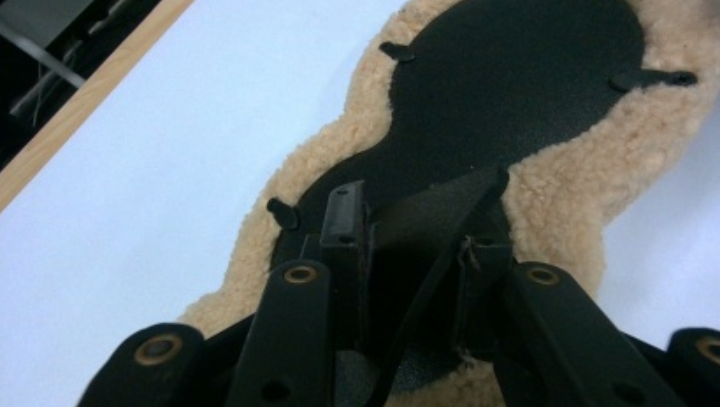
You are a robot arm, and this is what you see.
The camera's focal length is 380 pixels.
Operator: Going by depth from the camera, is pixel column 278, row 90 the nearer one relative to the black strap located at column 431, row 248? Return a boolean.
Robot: false
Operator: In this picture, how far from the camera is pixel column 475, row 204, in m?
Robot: about 0.084 metres
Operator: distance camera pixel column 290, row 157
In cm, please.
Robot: about 16.4 centimetres
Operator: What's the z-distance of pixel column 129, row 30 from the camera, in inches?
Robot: about 67.3 inches
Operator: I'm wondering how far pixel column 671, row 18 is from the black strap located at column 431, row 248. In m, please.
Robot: about 0.125 metres
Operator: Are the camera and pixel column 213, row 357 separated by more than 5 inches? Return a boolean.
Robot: false
